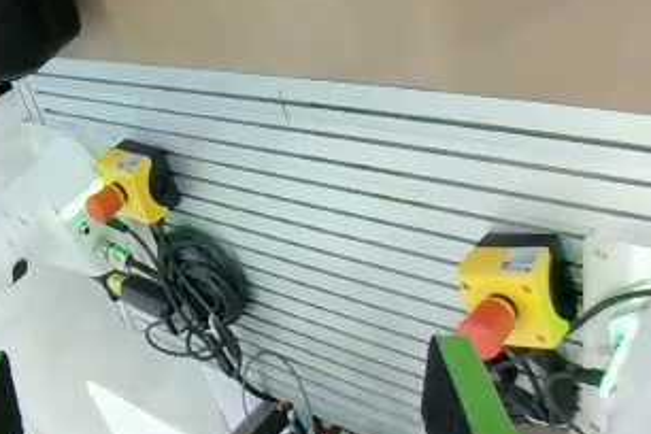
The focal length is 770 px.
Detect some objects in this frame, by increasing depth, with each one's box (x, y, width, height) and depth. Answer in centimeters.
yellow emergency stop box: [457, 234, 120, 115], 55.3 cm
yellow emergency stop box: [87, 140, 92, 86], 89.7 cm

